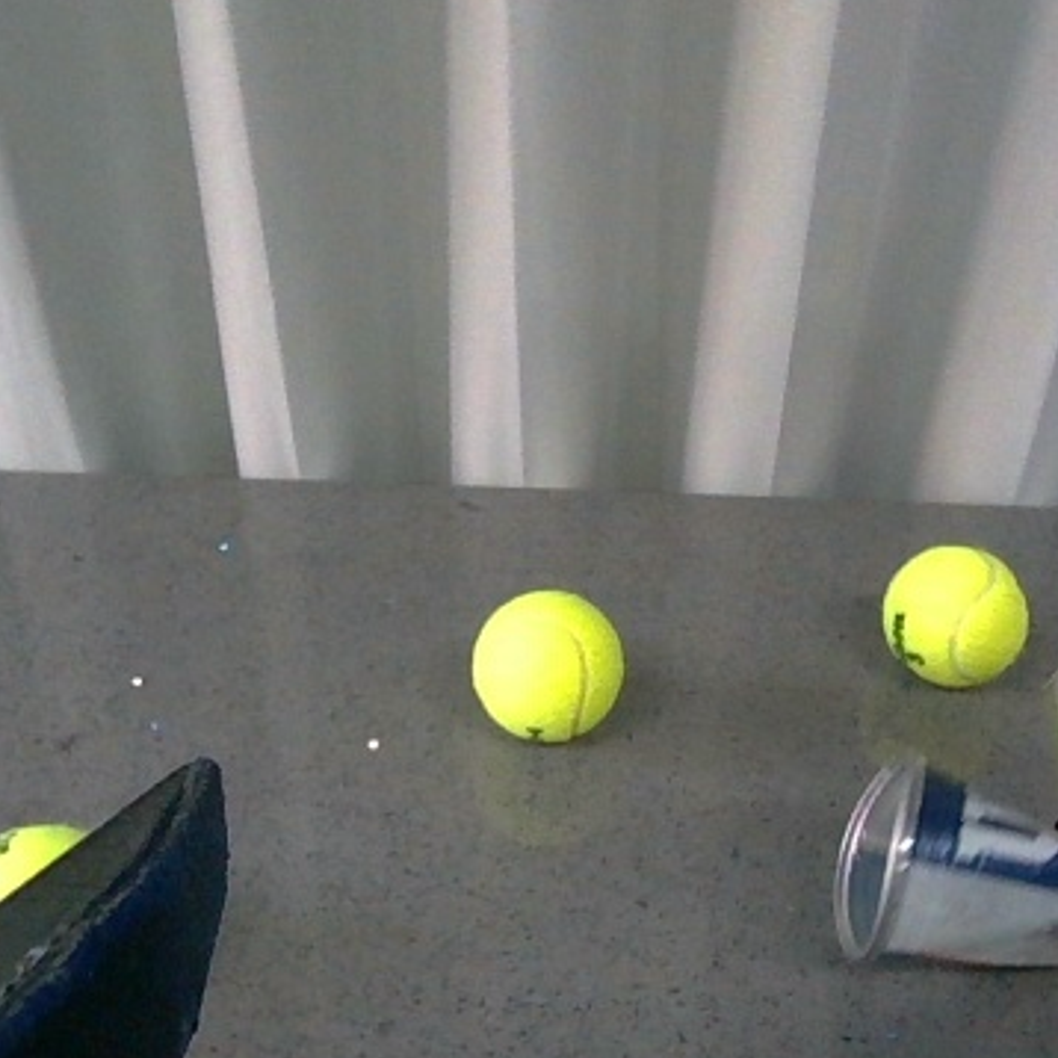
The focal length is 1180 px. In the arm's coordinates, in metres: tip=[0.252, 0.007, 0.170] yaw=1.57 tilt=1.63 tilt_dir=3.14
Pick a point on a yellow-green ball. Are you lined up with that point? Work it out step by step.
Yellow-green ball: pixel (16, 855)
Going straight down, the gripper lands: below the image
Offset right in the image ≈ -0.189 m
Offset up in the image ≈ 0.219 m
Image right, in the arm's axes = (cos(yaw), sin(yaw)) = (cos(1.57), sin(1.57)) = (0.001, 1.000)
Image up, in the arm's axes = (-sin(yaw), cos(yaw)) = (-1.000, 0.001)
Move = offset right * image right + offset up * image up = -0.189 * (0.001, 1.000) + 0.219 * (-1.000, 0.001) = (-0.219, -0.189) m
New position = tip + move = (0.252, 0.007) + (-0.219, -0.189) = (0.033, -0.182) m
Distance to move = sqrt((-0.219)^2 + (-0.189)^2) = 0.289 m
Lined up (within 0.02 m)? 0.289 >= 0.02, so no
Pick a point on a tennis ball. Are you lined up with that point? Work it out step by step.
Tennis ball: pixel (548, 651)
Going straight down, the gripper lands: below the image
Offset right in the image ≈ -0.020 m
Offset up in the image ≈ 0.353 m
Image right, in the arm's axes = (cos(yaw), sin(yaw)) = (cos(1.57), sin(1.57)) = (0.001, 1.000)
Image up, in the arm's axes = (-sin(yaw), cos(yaw)) = (-1.000, 0.001)
Move = offset right * image right + offset up * image up = -0.020 * (0.001, 1.000) + 0.353 * (-1.000, 0.001) = (-0.353, -0.020) m
New position = tip + move = (0.252, 0.007) + (-0.353, -0.020) = (-0.101, -0.013) m
Distance to move = sqrt((-0.353)^2 + (-0.020)^2) = 0.354 m
Lined up (within 0.02 m)? 0.354 >= 0.02, so no
